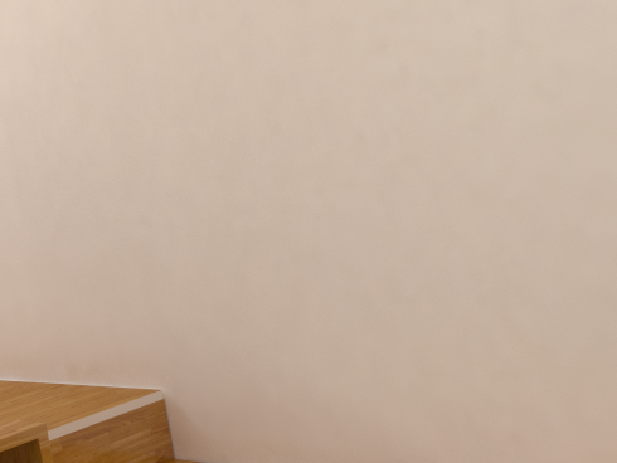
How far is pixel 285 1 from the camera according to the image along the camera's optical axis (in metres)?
4.90

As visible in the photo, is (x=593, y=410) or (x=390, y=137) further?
(x=390, y=137)

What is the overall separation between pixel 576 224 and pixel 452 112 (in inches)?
25.6

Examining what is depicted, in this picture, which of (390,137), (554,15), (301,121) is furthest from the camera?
(301,121)

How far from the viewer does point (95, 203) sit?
6.05m

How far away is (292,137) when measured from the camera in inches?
197

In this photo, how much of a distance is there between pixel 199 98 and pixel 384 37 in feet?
3.79

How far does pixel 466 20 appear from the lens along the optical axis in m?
4.32

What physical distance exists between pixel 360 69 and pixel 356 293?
3.20ft

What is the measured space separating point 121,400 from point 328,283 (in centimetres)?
147

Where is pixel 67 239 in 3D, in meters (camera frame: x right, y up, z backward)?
(-1.37, -0.05, -6.28)

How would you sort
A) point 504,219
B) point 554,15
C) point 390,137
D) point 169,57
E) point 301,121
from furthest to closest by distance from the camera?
point 169,57 → point 301,121 → point 390,137 → point 504,219 → point 554,15

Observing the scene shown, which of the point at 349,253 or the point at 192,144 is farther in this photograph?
the point at 192,144

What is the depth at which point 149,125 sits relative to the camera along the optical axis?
18.5ft

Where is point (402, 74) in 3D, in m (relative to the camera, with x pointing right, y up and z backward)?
(0.38, 0.64, -4.57)

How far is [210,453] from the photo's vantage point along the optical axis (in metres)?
5.77

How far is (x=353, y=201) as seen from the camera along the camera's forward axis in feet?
15.9

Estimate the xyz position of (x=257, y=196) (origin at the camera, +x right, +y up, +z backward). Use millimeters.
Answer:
(-239, 162, -5222)

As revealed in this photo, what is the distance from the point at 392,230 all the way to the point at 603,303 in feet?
3.10

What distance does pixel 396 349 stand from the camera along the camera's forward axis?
4844mm

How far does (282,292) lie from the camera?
17.1 ft

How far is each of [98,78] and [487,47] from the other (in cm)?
238

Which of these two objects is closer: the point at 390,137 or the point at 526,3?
the point at 526,3
